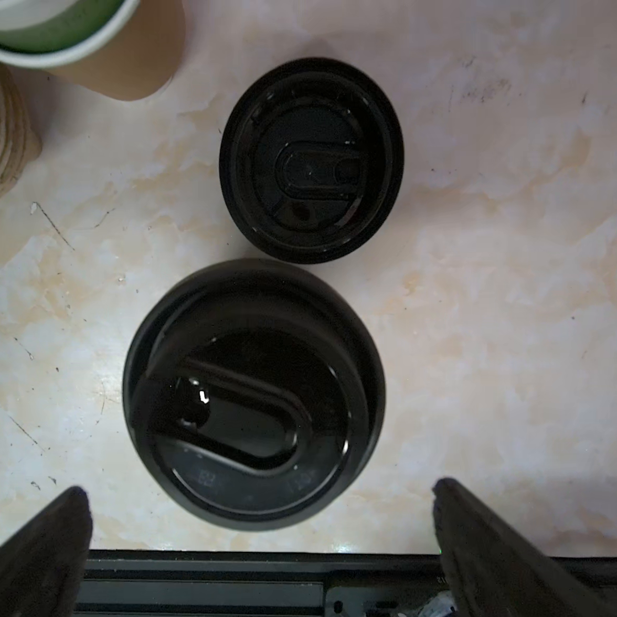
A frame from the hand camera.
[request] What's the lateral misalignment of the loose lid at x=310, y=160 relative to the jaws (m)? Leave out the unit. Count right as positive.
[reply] 0.024
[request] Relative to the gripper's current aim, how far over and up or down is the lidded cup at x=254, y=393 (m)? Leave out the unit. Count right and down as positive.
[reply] (-0.003, -0.019)
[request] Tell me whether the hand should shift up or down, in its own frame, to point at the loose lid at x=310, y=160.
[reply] up
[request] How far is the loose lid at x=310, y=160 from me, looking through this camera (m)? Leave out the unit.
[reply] 0.189
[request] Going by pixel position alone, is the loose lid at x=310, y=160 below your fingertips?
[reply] no
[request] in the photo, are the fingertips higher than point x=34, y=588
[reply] yes
